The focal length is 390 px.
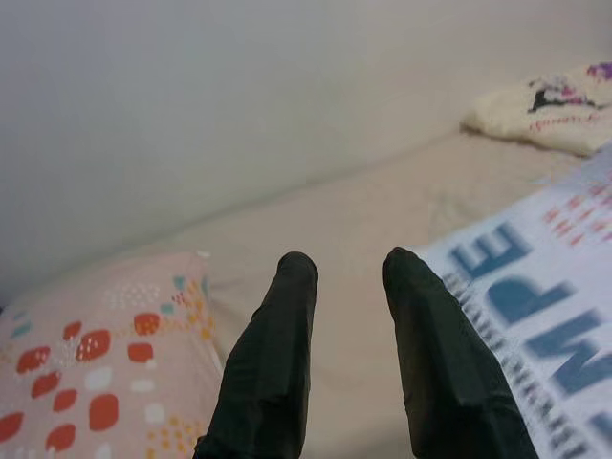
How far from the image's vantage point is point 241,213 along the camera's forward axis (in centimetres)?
88.8

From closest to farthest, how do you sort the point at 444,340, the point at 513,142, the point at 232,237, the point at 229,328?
the point at 444,340, the point at 229,328, the point at 232,237, the point at 513,142

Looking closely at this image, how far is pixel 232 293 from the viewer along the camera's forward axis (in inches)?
25.72

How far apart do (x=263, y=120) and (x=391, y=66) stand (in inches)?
13.37

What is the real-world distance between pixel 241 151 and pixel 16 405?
0.635 meters

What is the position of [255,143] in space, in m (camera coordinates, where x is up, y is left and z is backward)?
(0.191, 0.118, -0.882)

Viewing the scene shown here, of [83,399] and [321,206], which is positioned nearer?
[83,399]

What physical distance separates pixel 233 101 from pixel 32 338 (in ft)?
1.911

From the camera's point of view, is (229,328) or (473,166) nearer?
(229,328)

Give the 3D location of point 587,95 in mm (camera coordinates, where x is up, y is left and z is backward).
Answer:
(358, -752, -1040)

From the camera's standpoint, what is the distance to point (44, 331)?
43.2cm

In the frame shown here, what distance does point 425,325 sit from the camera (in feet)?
0.242

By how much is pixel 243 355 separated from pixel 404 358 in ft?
0.110

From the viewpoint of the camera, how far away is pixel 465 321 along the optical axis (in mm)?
74

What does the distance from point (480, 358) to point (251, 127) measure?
2.791 ft

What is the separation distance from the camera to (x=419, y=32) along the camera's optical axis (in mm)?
921

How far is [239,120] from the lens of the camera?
850mm

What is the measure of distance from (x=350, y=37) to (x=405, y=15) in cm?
14.8

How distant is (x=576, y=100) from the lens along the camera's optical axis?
998 mm

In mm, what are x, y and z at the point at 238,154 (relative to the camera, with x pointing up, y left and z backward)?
(166, 156, -878)

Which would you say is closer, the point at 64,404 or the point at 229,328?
the point at 64,404

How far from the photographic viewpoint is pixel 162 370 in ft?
1.265

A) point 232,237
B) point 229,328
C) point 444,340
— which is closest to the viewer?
point 444,340
